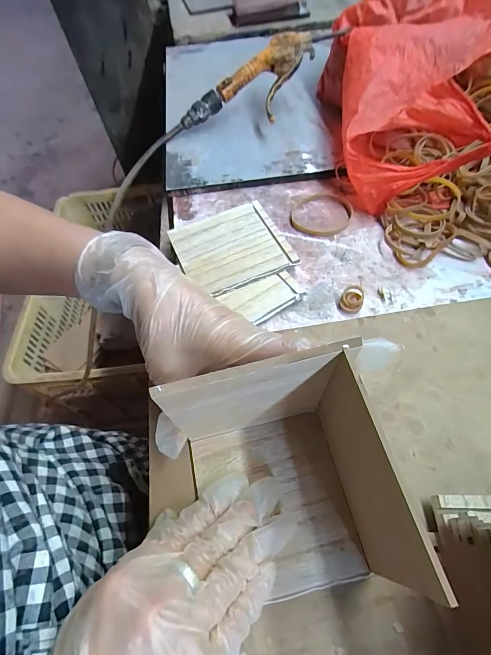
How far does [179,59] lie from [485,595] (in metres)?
0.781

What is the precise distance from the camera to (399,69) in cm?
37.2

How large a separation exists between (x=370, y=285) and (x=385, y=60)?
26.3 centimetres

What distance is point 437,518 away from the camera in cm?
21.6

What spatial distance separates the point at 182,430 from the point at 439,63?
46.4 centimetres

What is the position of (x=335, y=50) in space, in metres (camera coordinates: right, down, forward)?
(0.120, -0.369, 0.450)

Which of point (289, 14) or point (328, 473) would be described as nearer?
point (328, 473)

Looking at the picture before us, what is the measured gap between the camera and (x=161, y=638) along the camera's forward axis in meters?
0.149

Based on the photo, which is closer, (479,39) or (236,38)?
(479,39)

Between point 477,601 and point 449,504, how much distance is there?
0.048 metres

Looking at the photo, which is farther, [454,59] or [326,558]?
[454,59]

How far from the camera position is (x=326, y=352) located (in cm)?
17.1

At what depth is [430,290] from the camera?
1.049ft

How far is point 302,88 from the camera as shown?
0.511 meters

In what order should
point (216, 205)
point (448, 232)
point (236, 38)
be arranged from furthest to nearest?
point (236, 38) > point (216, 205) > point (448, 232)

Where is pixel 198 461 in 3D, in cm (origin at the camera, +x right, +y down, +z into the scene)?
(-3.4, 9.8, 24.6)

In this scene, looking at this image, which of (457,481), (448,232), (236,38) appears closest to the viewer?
(457,481)

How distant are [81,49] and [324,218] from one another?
3.267 feet

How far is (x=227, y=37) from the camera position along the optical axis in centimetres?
62.1

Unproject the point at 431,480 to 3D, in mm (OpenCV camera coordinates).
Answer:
(130, 106, 236)

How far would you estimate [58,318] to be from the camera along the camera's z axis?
0.890m

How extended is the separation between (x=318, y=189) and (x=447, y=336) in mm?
228

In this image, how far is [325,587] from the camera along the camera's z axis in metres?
0.207
